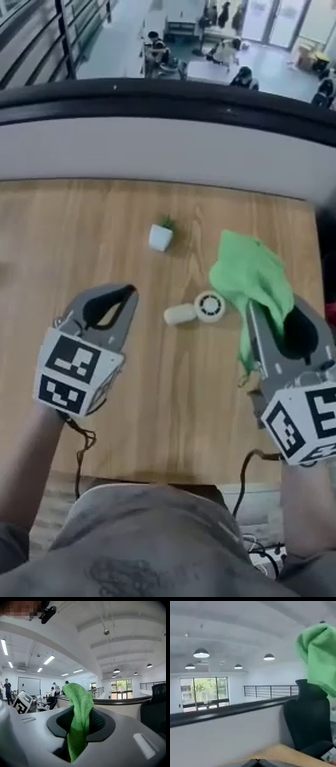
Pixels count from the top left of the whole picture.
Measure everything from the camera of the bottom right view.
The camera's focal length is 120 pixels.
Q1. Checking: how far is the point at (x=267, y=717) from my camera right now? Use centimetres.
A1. Somewhere near 70.3 centimetres.

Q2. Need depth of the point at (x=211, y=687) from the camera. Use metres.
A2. It's roughly 6.803 metres from the lens.

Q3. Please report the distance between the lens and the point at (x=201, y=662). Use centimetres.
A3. Looks like 658.5 centimetres.

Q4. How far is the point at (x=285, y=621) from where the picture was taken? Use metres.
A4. About 4.827 metres.

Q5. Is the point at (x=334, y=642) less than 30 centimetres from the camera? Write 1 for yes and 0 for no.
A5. 1

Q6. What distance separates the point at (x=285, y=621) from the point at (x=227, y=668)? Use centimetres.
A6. The distance is about 409.5 centimetres.

